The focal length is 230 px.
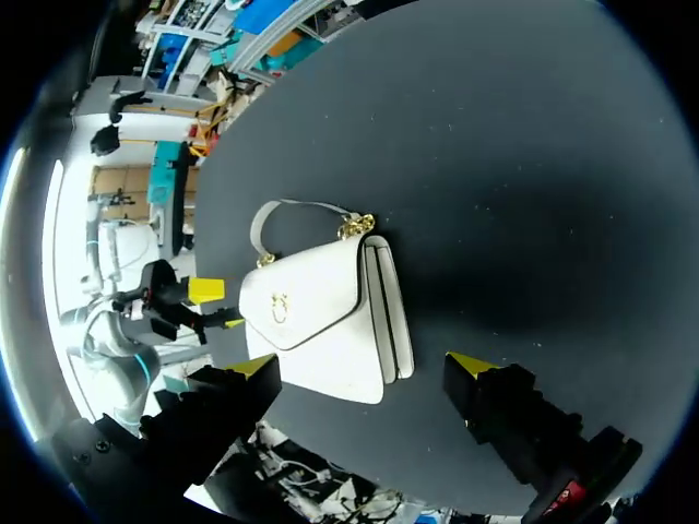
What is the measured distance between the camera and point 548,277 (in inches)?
4.98

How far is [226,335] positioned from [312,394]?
30.6 centimetres

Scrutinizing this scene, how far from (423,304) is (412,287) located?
0.02 metres

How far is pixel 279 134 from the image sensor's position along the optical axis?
29.1 centimetres

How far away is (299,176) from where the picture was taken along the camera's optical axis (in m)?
0.27

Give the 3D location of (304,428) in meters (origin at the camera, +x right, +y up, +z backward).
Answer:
(-0.099, -0.269, -0.321)

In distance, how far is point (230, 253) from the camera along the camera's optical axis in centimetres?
40.0

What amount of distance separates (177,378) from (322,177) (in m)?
2.30

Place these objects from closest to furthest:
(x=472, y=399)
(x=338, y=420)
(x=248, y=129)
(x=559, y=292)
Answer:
(x=472, y=399), (x=559, y=292), (x=338, y=420), (x=248, y=129)

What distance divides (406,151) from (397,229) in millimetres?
73

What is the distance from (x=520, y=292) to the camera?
141 millimetres

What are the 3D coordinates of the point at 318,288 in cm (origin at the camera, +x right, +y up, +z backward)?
(-3.4, -1.4, -17.9)

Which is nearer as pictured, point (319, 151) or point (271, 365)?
point (271, 365)

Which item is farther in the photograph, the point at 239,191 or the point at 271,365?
the point at 239,191

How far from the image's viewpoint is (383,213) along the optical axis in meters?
0.20

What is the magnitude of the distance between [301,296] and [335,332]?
1.71 inches

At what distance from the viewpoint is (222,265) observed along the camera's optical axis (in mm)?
433

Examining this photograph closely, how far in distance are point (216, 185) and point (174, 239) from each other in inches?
33.42

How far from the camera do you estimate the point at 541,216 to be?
0.13m

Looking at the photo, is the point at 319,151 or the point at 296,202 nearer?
the point at 319,151

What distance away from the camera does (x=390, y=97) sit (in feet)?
0.61

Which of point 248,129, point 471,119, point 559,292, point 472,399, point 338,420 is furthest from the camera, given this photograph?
point 248,129

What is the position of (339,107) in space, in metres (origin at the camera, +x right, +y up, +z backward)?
(-0.027, 0.193, -0.223)
